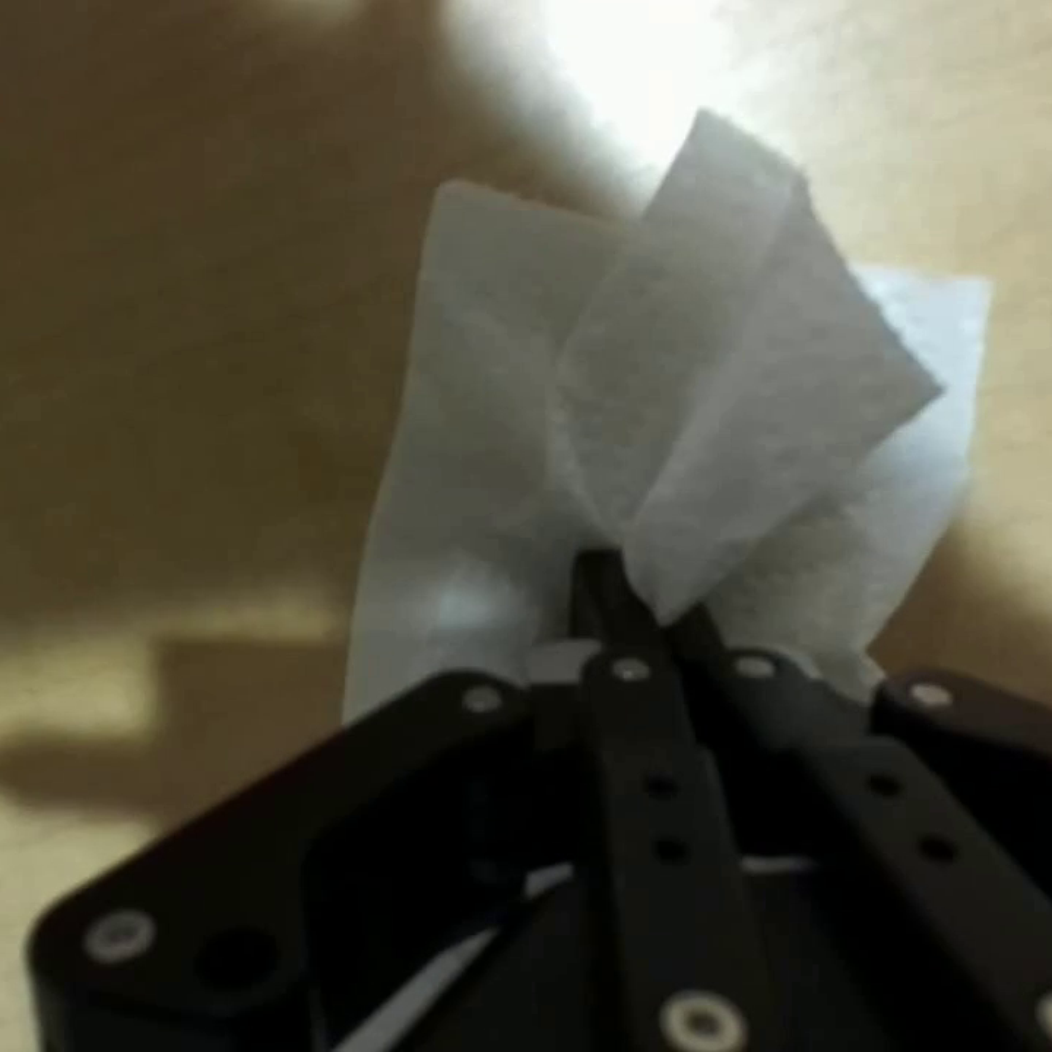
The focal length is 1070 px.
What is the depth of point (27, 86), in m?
0.177
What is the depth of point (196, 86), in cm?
17.4
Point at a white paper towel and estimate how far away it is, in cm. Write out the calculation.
Location: (668, 382)
Endpoints: (404, 398), (963, 478)
Size in pixels = sqrt((963 - 404)^2 + (478 - 398)^2) = 565 px
Physical size: about 8.8 cm
Distance = focal length * physical size / size in pixels = 1070 * 8.8 / 565 = 16.7 cm
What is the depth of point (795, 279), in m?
0.156
